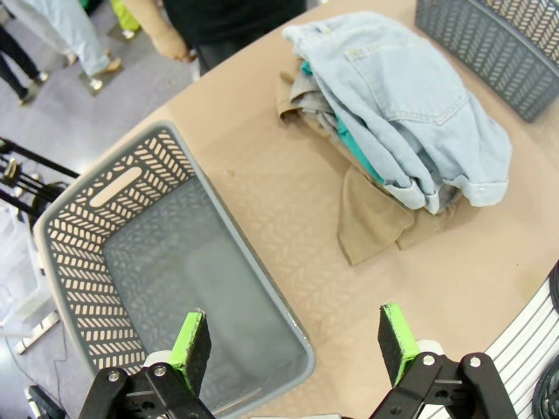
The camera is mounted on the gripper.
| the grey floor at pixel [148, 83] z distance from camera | 1.67 meters. |
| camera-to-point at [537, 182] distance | 0.36 meters. |
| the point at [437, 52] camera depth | 0.32 meters. |
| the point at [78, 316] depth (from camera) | 0.30 meters. |
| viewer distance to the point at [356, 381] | 0.34 meters. |
